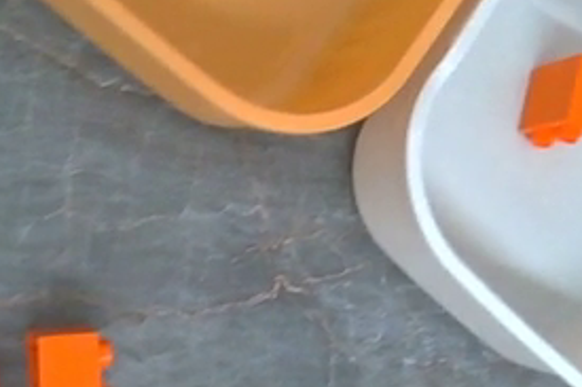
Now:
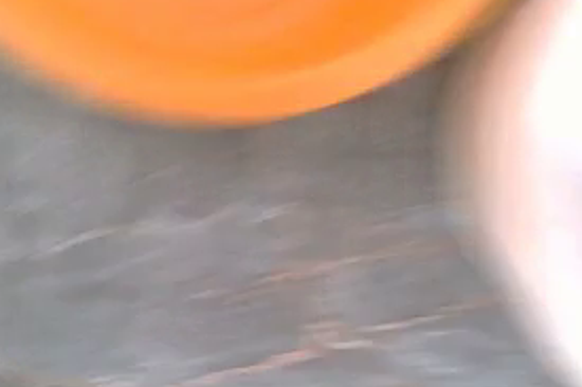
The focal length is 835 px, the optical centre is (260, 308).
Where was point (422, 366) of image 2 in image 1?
[335, 304]
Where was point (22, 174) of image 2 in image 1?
[114, 180]
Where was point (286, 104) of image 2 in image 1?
[319, 126]
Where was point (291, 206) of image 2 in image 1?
[264, 206]
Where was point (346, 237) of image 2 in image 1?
[293, 226]
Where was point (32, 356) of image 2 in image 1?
[113, 292]
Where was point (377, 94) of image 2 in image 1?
[309, 146]
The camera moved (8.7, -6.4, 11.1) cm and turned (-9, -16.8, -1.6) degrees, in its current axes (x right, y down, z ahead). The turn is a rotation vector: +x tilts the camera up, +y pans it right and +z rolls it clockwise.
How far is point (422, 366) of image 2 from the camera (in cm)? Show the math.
Match in image 1: (335, 304)
Lens distortion: small
With the camera's turn undone = (335, 304) rotated by (9, 16.8, 1.6) degrees = (602, 171)
Shift in y = 171 - 366 = -195 px
Pixels from centre = 171 - 308 = -137 px
Depth = (focal length * move down - pixels from centre * move ahead) / shift = (835 * (-6.4) - (-137) * 11.1) / (-195) = (-5344 - (-1520.7)) / (-195) = -3823.3 / (-195) = 19.6 cm
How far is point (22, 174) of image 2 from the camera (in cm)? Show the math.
Match in image 1: (114, 180)
Lens distortion: small
With the camera's turn undone = (114, 180) rotated by (9, 16.8, 1.6) degrees = (366, 41)
Shift in x = 366 - 22 = 344 px
Pixels from centre = 366 - 260 = 106 px
Depth = (focal length * move right - pixels from centre * move ahead) / shift = (835 * 8.7 - 106 * 11.1) / 344 = (7264.5 - 1176.6) / 344 = 6087.9 / 344 = 17.7 cm
